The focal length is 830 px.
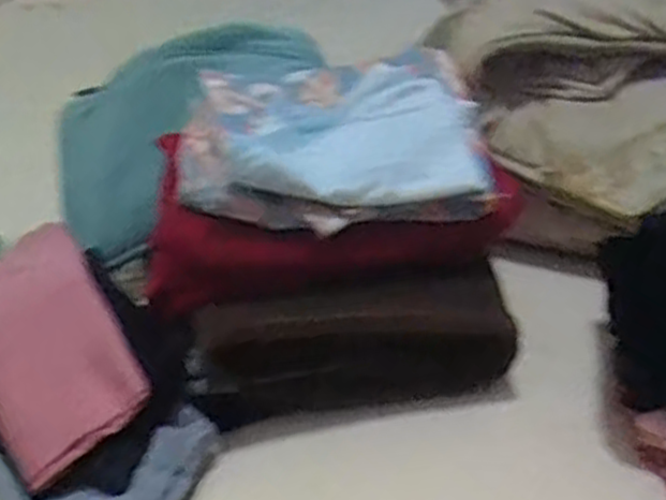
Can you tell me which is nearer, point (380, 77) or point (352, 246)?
point (352, 246)

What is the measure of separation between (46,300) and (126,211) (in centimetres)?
12.1

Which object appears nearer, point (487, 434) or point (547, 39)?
point (487, 434)

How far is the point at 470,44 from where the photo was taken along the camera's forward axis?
27.36 inches

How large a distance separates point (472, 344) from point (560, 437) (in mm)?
93

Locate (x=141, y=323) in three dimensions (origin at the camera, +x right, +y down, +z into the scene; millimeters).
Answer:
(-162, 62, 699)

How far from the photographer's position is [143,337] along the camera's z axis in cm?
70.1

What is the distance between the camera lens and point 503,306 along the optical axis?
2.185 ft

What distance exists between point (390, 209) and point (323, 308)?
0.086 meters

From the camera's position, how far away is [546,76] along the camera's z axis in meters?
0.735

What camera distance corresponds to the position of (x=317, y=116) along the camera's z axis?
65.9 centimetres

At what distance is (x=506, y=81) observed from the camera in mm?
726

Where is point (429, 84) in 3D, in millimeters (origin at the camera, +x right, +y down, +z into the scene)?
(76, -131, 658)

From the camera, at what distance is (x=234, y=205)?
1.926 feet

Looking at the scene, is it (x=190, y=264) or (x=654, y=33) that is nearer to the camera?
(x=190, y=264)

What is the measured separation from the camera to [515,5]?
2.398 feet

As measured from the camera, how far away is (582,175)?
70.3 cm

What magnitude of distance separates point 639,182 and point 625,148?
3.3 cm

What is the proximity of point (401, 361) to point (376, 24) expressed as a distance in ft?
4.312

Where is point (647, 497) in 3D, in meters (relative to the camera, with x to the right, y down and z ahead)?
(0.214, 0.168, 0.568)

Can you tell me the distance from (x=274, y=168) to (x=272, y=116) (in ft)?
0.346
